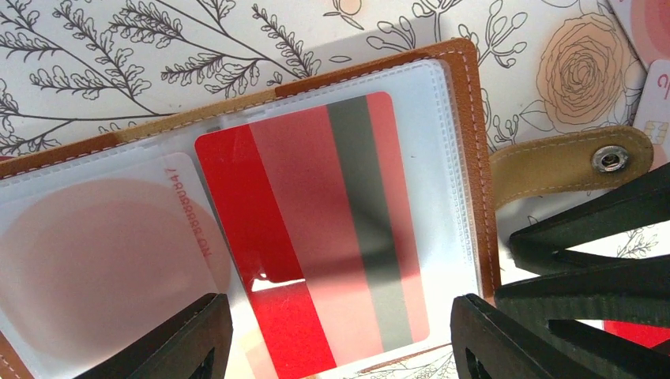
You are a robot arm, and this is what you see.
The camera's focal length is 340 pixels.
> How far is the striped red card @ column 303, row 171 from where the fingertips are? Answer in centimetres. Answer in JSON.
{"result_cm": 4.0}
> I need to line up with the wallet @ column 301, row 199. How far sideways? Answer in centimetres. Answer in JSON. Positive means right.
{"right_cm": -1.2}
> Looking down the gripper's axis, how far ahead of the tips is the wallet @ column 301, row 199? Answer in centimetres. Answer in JSON.
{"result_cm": 1.3}
